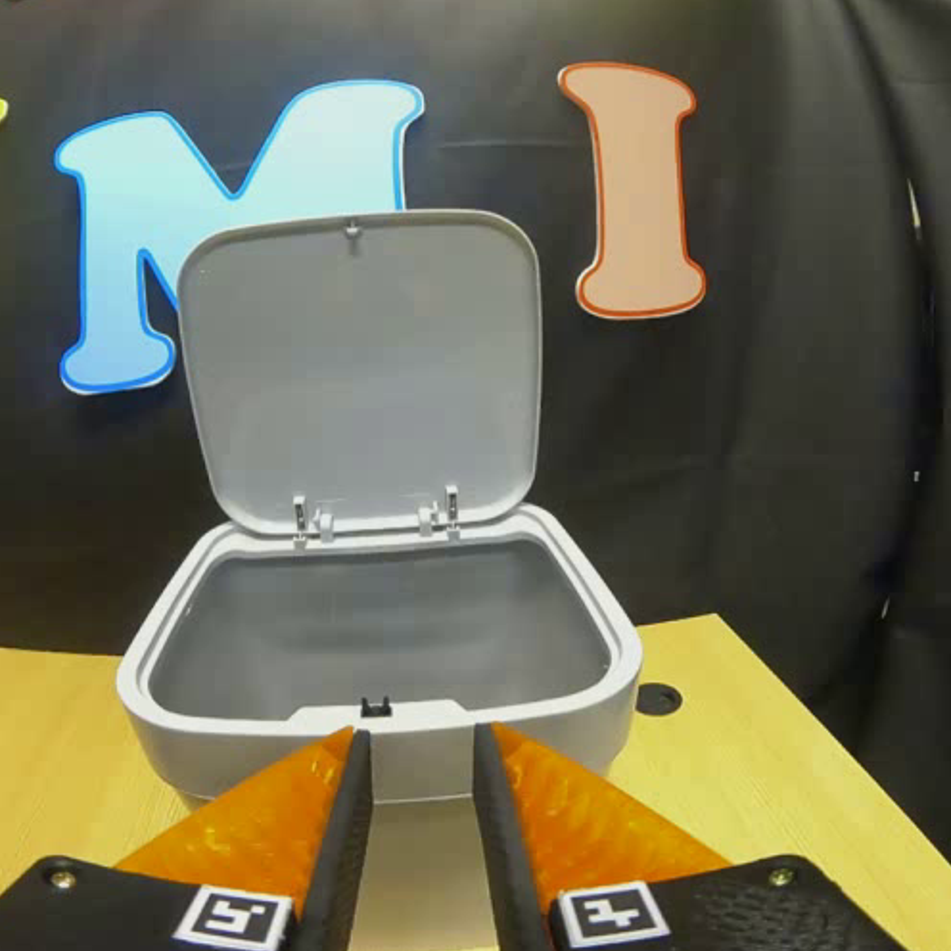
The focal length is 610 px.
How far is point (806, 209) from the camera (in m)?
0.507
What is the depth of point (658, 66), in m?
0.460
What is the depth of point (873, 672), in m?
0.591
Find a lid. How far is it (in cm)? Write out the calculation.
Location: (359, 371)
Endpoints: (187, 387), (541, 360)
Span in pixels = √((541 - 187)² + (387 - 360)²) = 355 px
Actual span ≈ 19.2 cm
Distance from the camera = focal length × actual span / span in pixels = 610 × 19.2 / 355 = 33.0 cm
